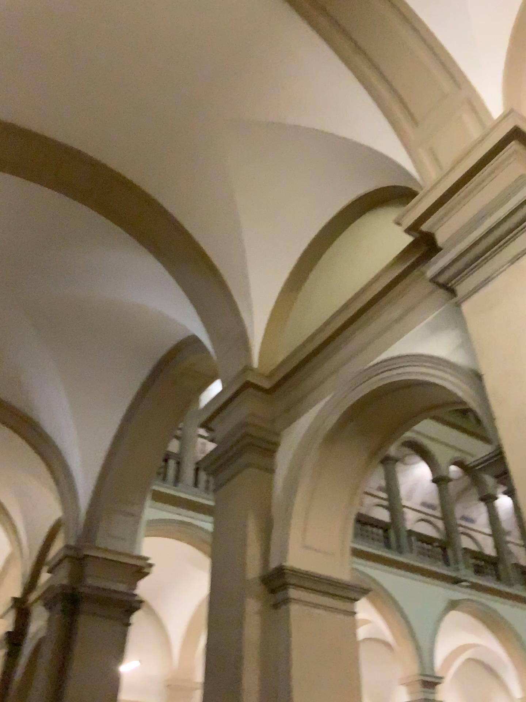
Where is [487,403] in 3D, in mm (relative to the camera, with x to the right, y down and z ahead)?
(1030, 248, 2711)

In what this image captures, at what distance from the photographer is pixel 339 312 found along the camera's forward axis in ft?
13.8

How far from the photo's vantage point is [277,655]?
3.62 m

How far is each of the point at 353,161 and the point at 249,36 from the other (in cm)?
127

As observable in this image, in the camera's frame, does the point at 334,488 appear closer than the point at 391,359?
No

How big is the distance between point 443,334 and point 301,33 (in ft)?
8.26

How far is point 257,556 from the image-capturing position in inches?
158

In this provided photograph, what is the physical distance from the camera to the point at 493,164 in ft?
10.3

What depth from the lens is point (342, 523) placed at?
4.18 m

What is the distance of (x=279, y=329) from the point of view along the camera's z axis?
194 inches

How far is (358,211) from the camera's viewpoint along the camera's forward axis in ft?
15.8

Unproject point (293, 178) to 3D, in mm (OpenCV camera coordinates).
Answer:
(246, -1445, 4973)

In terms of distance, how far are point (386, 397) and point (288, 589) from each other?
140cm

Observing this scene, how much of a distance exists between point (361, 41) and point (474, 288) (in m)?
2.15

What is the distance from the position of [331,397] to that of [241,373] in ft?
3.46

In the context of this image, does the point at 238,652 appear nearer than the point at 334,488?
Yes

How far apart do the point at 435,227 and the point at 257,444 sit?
6.93 ft

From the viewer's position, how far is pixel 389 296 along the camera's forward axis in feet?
13.1

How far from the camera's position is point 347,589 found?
3945mm

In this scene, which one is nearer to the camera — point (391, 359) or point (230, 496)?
point (391, 359)

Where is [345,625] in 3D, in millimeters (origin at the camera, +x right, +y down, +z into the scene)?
(531, 1804, 3848)
